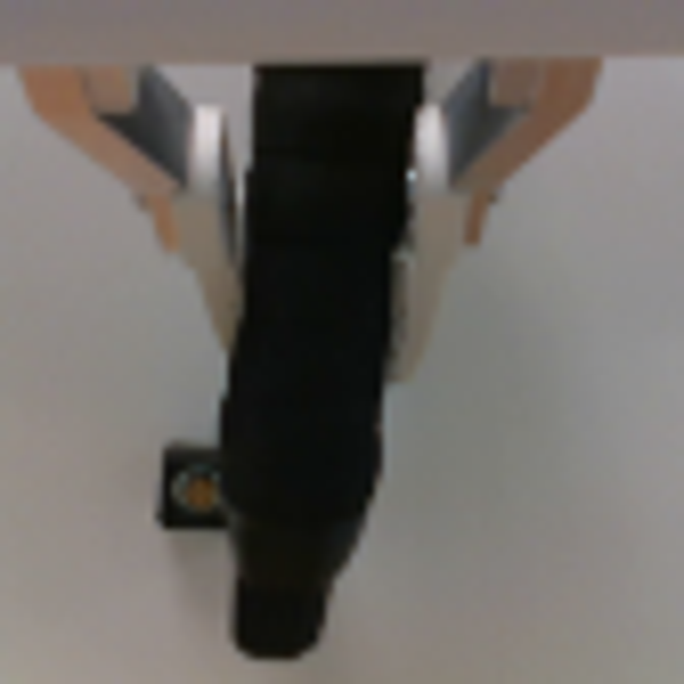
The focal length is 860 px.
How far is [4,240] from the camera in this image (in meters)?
0.220

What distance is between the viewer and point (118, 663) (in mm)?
223

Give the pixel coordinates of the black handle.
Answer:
(321, 386)

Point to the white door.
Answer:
[574,451]

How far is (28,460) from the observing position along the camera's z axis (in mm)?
218

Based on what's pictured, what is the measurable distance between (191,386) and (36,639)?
0.075 meters

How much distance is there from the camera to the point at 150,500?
0.730 feet

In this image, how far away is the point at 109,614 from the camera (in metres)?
0.222

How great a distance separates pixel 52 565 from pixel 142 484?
0.100 feet

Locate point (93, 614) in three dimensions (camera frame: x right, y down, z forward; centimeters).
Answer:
(-6.6, 7.0, 22.2)

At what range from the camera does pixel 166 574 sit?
223 millimetres

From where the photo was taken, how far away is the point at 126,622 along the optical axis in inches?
8.77

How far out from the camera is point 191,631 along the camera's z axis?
22.3cm

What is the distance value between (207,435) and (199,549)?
0.030 meters

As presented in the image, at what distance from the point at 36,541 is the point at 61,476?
18 millimetres

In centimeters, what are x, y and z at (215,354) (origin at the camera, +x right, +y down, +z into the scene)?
(-3.5, 0.3, 22.4)
